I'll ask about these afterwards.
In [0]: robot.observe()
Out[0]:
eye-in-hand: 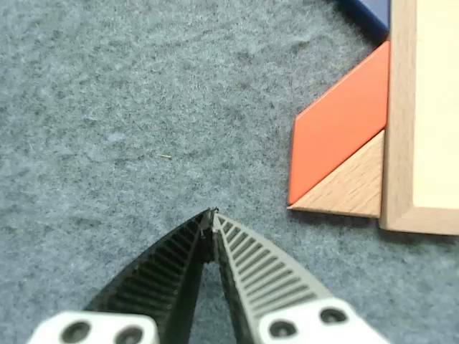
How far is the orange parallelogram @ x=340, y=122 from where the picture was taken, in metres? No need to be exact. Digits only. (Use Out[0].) 0.12
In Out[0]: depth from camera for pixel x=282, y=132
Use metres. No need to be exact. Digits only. 0.14
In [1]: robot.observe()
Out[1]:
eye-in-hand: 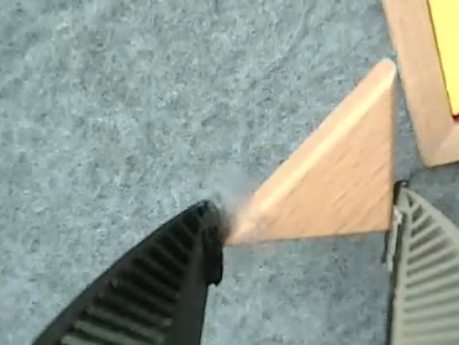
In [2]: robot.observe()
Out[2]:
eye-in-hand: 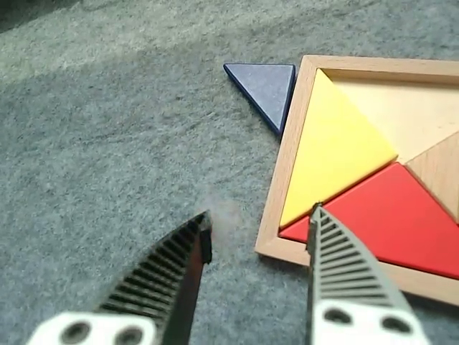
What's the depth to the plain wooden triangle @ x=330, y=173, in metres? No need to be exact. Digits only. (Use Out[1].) 0.12
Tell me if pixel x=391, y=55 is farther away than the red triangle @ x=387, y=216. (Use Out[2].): yep
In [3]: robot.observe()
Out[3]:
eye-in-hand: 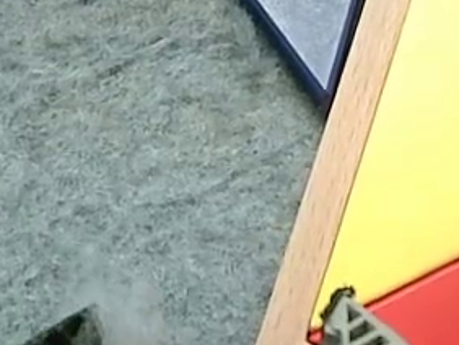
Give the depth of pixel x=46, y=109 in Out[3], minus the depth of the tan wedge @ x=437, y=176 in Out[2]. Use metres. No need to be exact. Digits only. 0.05
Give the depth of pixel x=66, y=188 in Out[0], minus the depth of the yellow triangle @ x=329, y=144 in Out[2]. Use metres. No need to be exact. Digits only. -0.03
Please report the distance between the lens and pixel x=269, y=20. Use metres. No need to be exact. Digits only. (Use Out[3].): 0.19
